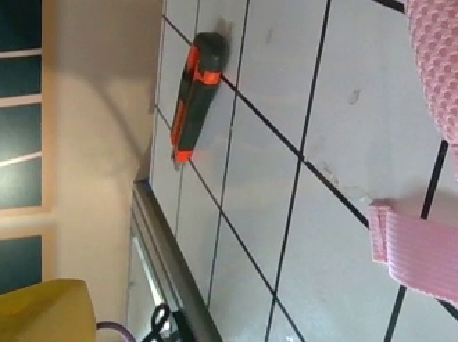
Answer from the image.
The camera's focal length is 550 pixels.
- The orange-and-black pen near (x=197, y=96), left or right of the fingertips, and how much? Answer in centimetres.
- left 7.3 cm
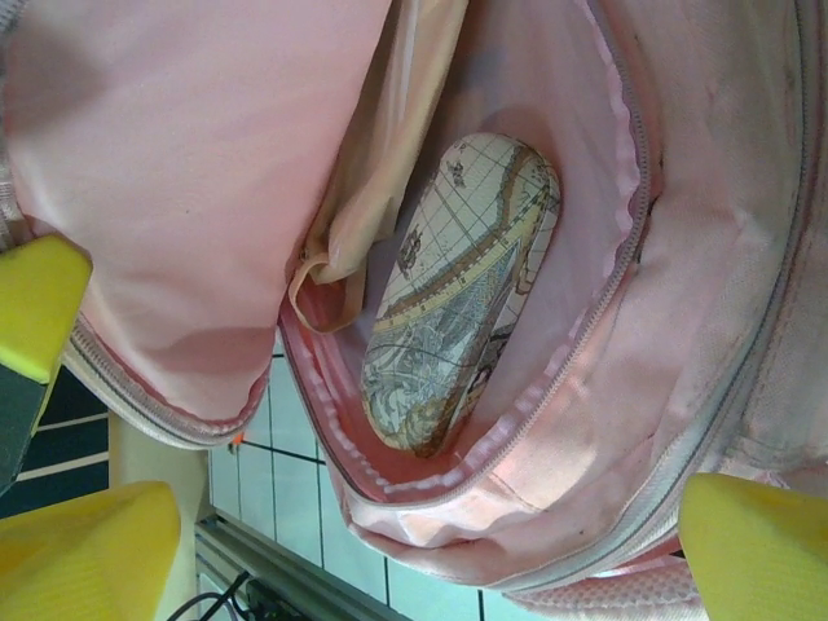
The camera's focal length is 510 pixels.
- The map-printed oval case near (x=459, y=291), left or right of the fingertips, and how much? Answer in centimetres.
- right 1.7 cm
